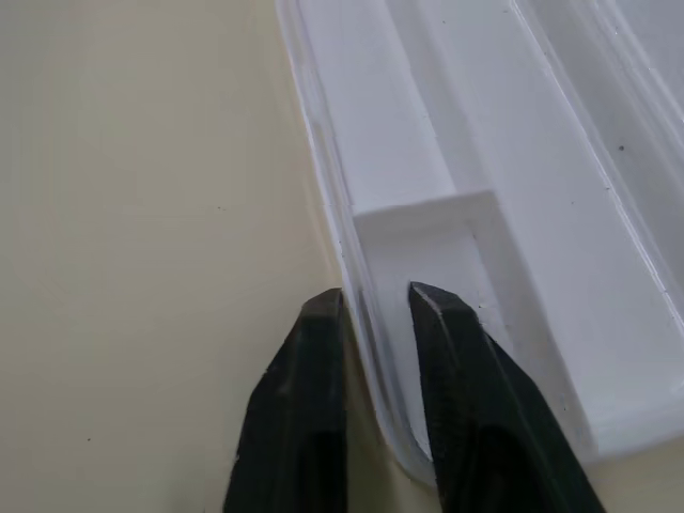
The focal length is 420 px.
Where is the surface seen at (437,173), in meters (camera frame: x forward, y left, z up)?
(0.111, -0.027, 0.022)

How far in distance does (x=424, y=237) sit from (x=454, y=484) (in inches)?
2.25

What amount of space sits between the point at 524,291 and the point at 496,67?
0.222 ft

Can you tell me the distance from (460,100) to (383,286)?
2.35 inches

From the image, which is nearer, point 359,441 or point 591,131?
point 359,441

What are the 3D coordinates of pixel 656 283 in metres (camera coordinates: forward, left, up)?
(0.104, -0.081, -0.007)

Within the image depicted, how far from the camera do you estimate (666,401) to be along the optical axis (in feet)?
0.309

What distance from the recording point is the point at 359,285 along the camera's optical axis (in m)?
0.101

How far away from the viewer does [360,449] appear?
0.086m

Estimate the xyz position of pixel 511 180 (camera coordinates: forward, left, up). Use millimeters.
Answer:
(111, -47, 20)

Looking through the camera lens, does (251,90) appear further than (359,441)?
Yes

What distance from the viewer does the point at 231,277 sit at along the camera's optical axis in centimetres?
10.8

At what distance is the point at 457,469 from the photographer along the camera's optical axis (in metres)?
0.065

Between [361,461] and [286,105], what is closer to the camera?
[361,461]

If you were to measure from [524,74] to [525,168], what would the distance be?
1.25 inches

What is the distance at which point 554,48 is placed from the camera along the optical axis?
0.124 meters

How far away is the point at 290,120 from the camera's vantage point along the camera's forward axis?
0.120m

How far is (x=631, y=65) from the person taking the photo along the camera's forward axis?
120 millimetres

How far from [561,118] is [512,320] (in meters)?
0.061

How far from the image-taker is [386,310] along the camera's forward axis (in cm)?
10.0

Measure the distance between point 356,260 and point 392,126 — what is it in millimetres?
40
